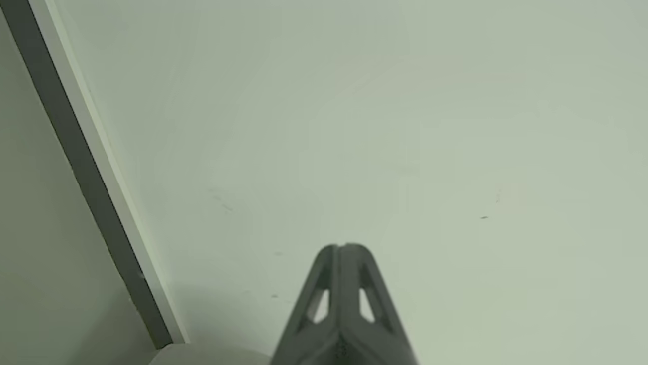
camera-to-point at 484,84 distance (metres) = 0.601
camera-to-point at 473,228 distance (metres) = 0.685
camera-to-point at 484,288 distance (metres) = 0.723
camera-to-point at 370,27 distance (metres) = 0.586
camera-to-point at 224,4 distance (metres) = 0.587
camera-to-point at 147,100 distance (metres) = 0.643
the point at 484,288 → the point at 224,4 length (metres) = 0.535
